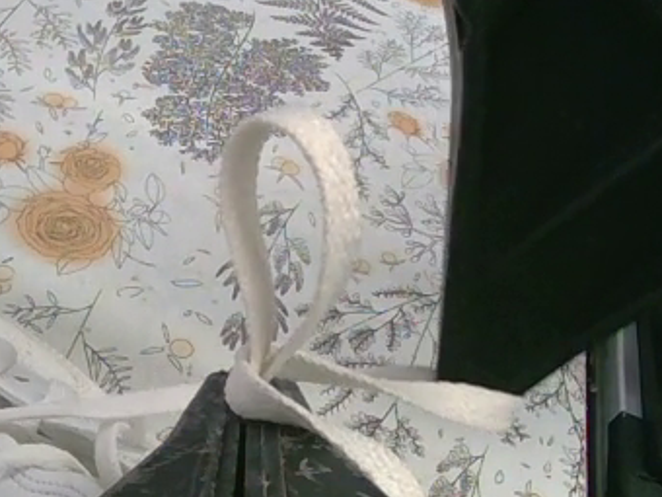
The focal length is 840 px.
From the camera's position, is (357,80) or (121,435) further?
(357,80)

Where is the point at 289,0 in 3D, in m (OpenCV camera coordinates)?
(-0.028, -0.160, 0.550)

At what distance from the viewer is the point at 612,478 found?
0.343 meters

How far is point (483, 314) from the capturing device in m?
0.165

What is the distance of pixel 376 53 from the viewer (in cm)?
53.6

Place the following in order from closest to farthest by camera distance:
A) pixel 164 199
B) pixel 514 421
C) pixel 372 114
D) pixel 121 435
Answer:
pixel 121 435, pixel 514 421, pixel 164 199, pixel 372 114

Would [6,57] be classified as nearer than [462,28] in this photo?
No

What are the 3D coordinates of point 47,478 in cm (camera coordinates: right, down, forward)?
(-6.7, 5.4, 19.1)

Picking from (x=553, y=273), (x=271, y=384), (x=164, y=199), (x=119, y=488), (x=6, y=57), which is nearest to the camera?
(x=119, y=488)

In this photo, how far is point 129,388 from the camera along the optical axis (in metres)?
0.300

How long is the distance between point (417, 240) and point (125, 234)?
0.467ft

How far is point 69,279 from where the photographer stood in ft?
1.074

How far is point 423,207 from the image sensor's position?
434 mm

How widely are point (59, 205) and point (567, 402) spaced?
0.235 metres

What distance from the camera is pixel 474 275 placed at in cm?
16.3

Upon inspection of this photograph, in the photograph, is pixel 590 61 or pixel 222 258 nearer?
pixel 590 61

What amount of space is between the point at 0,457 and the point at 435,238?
0.266 m

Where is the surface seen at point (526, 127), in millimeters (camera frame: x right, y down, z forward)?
(34, -21, 151)

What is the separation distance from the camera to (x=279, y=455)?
0.100m

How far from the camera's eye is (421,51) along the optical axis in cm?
55.4

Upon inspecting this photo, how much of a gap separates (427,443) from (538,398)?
63 millimetres

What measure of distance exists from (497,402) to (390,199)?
26.6 cm
